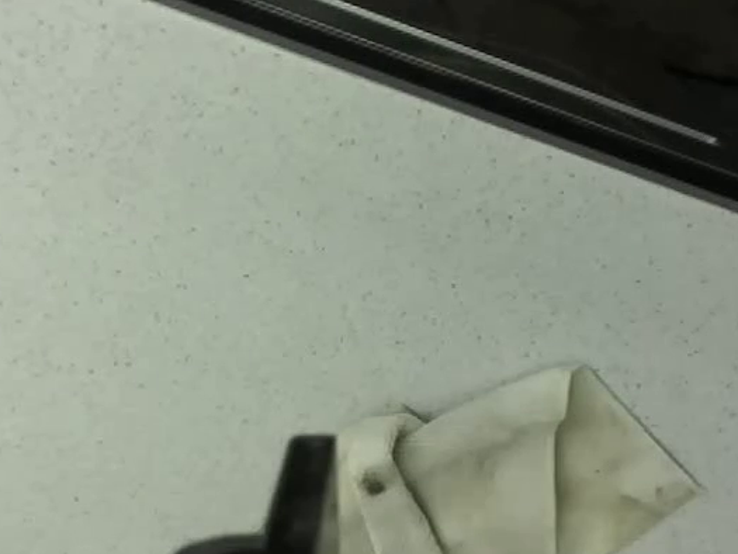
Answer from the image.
Is the gap between the camera and the surface at [73, 18] smaller than 8 inches? No.
How far away from the viewer does the surface at [260, 6] sit? Tell me briefly. 19.6 inches or so.
how much further is the surface at [404, 10] than the surface at [211, 263] from the cam
Tell me briefly. 30.8 inches, approximately.
Not the pixel distance, the real one: how far is the surface at [404, 10] from the towel @ [484, 505]? Tell me briefly. I get 34.8 inches.
Which one is farther, camera-wise: the surface at [96, 56] or the surface at [481, 6]? Tell me briefly. My answer is the surface at [481, 6].
How far does the camera sit from the towel @ [484, 505]? Tell me briefly. Close to 21.5 inches.
Camera distance of the surface at [219, 474]? Tell me briefly. Maybe 22.2 inches.
